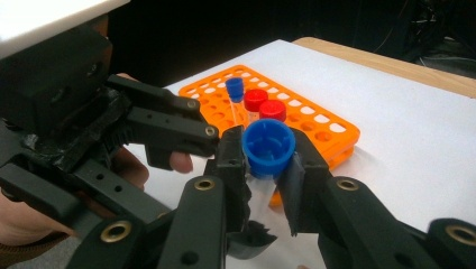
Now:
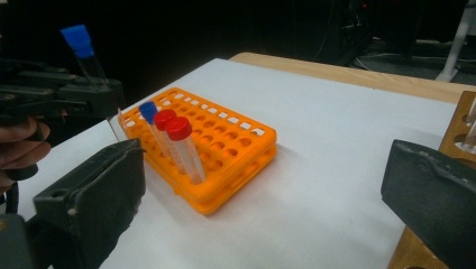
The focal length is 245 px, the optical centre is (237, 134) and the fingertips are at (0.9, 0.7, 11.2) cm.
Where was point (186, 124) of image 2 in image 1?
[283, 110]
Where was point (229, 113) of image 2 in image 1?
[304, 102]
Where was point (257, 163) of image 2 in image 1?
[333, 160]
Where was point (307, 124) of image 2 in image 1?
[385, 127]
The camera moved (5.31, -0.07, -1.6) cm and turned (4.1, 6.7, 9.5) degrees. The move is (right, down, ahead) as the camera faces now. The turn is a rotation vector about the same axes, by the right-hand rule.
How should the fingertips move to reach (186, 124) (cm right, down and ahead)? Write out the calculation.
In image 1: (283, 110)
Lens distortion: small
Without the rotation = (283, 110) rotated by (-4.1, -6.7, -9.5) degrees = (251, 123)
Shift in x = 251 - 186 = 65 px
Pixels from centre = 251 - 237 = 14 px
Depth = (focal length × move right - pixels from centre × move ahead) / shift = (245 × 5.31 - 14 × (-1.6)) / 65 = (1300.95 - (-22.4)) / 65 = 1323.35 / 65 = 20.4 cm
Right of the camera = (x - centre x) × depth / focal length = (186 - 237) × 20.4 / 245 = -4.2 cm
Down from the camera = (y - centre y) × depth / focal length = (124 - 134) × 20.4 / 245 = -0.8 cm
From the fingertips = (right, down, depth) - fingertips = (-4.2, -0.8, 20.4) - (0.9, 0.7, 11.2) = (-5.1, -1.5, 9.2) cm
Between the fingers? no
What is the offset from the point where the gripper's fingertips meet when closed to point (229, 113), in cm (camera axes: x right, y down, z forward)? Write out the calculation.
In image 1: (304, 102)
Lens distortion: small
Without the rotation = (304, 102) rotated by (-4.1, -6.7, -9.5) degrees = (269, 112)
Shift in x = 269 - 229 = 40 px
Pixels from centre = 269 - 237 = 32 px
Depth = (focal length × move right - pixels from centre × move ahead) / shift = (245 × 5.31 - 32 × (-1.6)) / 40 = (1300.95 - (-51.2)) / 40 = 1352.15 / 40 = 33.8 cm
Right of the camera = (x - centre x) × depth / focal length = (229 - 237) × 33.8 / 245 = -1.1 cm
Down from the camera = (y - centre y) × depth / focal length = (113 - 134) × 33.8 / 245 = -2.9 cm
From the fingertips = (right, down, depth) - fingertips = (-1.1, -2.9, 33.8) - (0.9, 0.7, 11.2) = (-2.0, -3.6, 22.6) cm
Between the fingers? no
